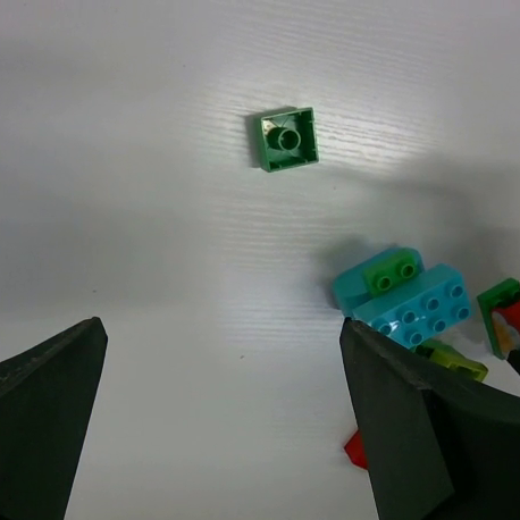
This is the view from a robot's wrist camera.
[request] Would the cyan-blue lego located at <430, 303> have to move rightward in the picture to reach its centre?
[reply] no
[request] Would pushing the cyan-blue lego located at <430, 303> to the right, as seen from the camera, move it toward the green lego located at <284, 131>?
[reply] no
